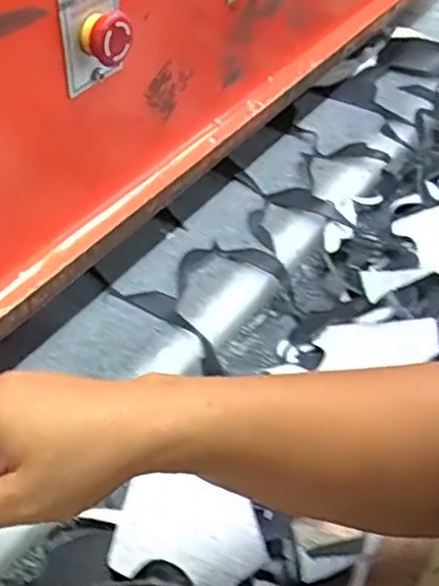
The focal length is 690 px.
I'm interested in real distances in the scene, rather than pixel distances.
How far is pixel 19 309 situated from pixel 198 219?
24.7 cm

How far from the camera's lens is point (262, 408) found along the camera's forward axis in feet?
1.18

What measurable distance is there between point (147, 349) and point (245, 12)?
1.103 ft

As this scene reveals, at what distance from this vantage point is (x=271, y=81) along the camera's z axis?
778 millimetres

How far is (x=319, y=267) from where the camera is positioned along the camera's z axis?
2.357 ft

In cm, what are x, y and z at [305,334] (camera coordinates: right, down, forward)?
(7.8, 3.8, 64.7)

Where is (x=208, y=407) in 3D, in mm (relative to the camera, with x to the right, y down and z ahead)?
(-7, 58, 352)

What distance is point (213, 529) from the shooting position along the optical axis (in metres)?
0.48

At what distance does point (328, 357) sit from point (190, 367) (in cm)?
13.5

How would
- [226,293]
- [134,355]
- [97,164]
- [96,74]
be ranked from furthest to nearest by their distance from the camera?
[97,164] > [226,293] > [134,355] > [96,74]

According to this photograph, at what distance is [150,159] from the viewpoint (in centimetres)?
73.8

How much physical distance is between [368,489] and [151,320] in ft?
0.95

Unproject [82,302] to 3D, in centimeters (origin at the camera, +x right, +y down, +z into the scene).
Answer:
(-12.6, 0.8, 62.3)

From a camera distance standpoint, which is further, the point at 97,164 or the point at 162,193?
the point at 97,164

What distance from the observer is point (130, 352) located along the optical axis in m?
0.59

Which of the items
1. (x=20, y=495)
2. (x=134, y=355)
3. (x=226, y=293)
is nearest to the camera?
(x=20, y=495)

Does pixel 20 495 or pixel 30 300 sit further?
pixel 30 300

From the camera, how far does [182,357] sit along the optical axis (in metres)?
0.59

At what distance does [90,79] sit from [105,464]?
0.31 metres

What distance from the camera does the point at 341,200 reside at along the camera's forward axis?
2.439 ft

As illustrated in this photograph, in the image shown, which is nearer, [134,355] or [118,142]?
[134,355]

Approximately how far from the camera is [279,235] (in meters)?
0.71

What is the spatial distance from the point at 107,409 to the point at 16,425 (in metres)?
0.04
